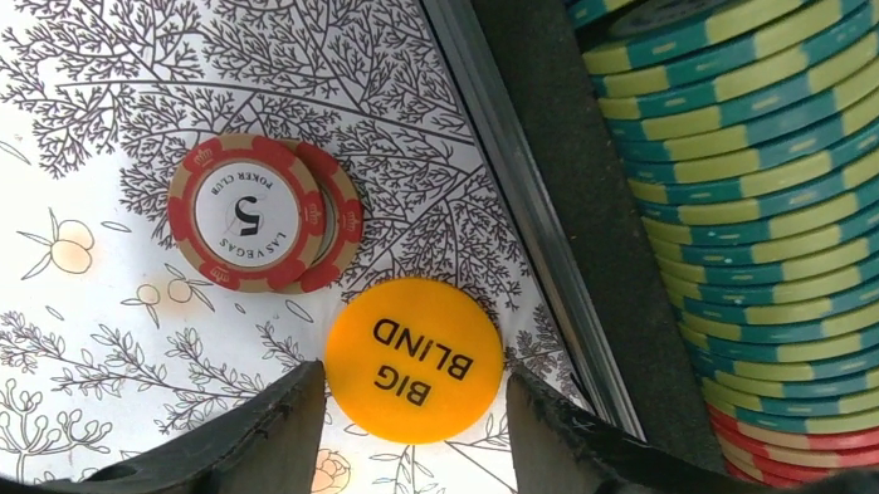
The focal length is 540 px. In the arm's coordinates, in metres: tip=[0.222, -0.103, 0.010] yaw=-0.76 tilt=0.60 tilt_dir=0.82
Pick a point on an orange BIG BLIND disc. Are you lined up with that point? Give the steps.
Orange BIG BLIND disc: at (415, 346)
Where the gripper would land if it went straight down: (412, 375)
Error right in the picture: about 0.000 m
Error up in the picture: about 0.010 m
Picture right, in the arm's axes = (cos(yaw), sin(yaw)) = (cos(-0.76), sin(-0.76)) = (0.725, -0.689)
Picture up, in the arm's axes = (-sin(yaw), cos(yaw)) = (0.689, 0.725)
Move = error right * picture right + error up * picture up = 0.000 * (0.725, -0.689) + 0.010 * (0.689, 0.725) = (0.007, 0.007) m
Target = tip + move = (0.222, -0.103) + (0.007, 0.007) = (0.229, -0.096) m
Length of the move = sqrt(0.007^2 + 0.007^2) = 0.010 m
Lined up (within 0.02 m)? 0.010 < 0.02, so yes
